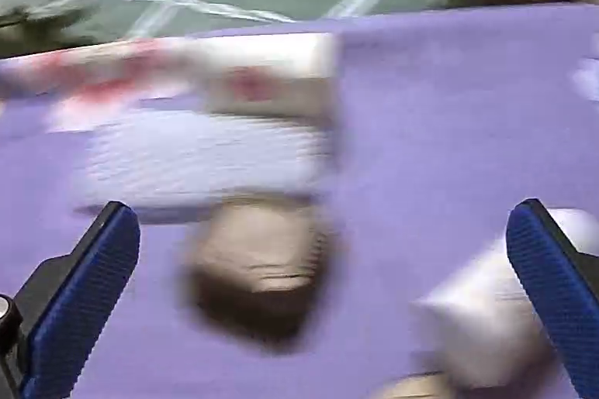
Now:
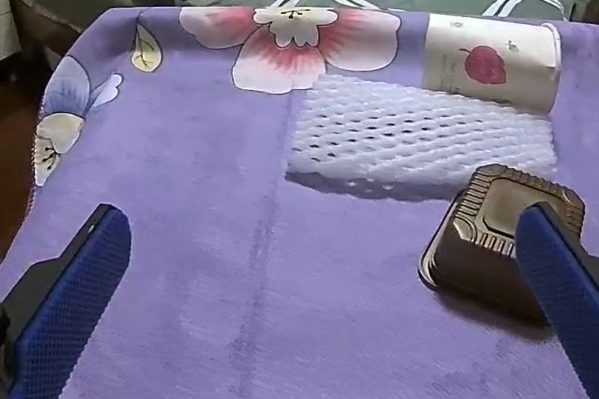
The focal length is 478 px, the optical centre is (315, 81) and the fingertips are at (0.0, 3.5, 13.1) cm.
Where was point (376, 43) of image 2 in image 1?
[181, 69]
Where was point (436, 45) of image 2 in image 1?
[213, 70]
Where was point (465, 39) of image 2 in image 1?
[236, 61]
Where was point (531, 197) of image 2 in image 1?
[269, 217]
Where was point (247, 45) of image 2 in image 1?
[65, 87]
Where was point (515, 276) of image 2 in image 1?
[246, 297]
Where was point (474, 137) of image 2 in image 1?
[238, 158]
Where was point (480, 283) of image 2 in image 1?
[218, 302]
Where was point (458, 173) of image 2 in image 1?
[220, 195]
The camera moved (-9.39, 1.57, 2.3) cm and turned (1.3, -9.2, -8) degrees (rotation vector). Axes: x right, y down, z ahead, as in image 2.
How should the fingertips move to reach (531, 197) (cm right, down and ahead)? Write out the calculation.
Same point in image 1: (269, 217)
Lens distortion: too large to triangulate
Depth by eye ≈ 19.7 cm
Right of the camera ≈ 9.8 cm
Down from the camera ≈ 5.3 cm
From the fingertips = (right, down, depth) − fingertips = (9.8, 5.3, 19.7) − (0.0, 3.5, 13.1) = (9.8, 1.8, 6.6) cm
Between the fingers? no
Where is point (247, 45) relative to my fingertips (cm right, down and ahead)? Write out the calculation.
Same point in image 1: (65, 87)
Lens distortion: too large to triangulate
Depth by eye ≈ 35.5 cm
Right of the camera ≈ -5.2 cm
Down from the camera ≈ -2.7 cm
From the fingertips = (right, down, depth) − fingertips = (-5.2, -2.7, 35.5) − (0.0, 3.5, 13.1) = (-5.2, -6.2, 22.4) cm
Between the fingers? no
